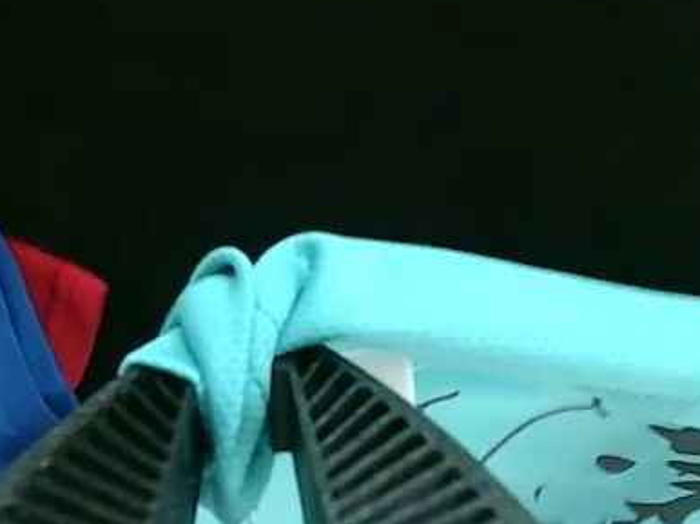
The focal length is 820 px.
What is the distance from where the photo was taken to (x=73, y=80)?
29.8cm

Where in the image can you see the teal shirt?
(581, 347)

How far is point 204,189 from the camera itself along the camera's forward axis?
29.9 cm

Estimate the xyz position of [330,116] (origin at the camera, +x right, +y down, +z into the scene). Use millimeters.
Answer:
(-7, -53, 298)

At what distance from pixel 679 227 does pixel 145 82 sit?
19.4cm

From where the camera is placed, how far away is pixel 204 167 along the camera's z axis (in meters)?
0.299

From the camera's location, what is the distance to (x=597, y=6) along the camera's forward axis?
0.976 feet

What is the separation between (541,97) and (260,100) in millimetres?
102

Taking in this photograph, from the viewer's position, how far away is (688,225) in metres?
0.279

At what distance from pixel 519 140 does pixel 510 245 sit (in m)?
0.038

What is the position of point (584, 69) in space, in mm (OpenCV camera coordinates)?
(85, -69, 294)

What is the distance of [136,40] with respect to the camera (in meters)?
0.294

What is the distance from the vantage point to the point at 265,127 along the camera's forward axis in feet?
0.977

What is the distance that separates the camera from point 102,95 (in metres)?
0.298
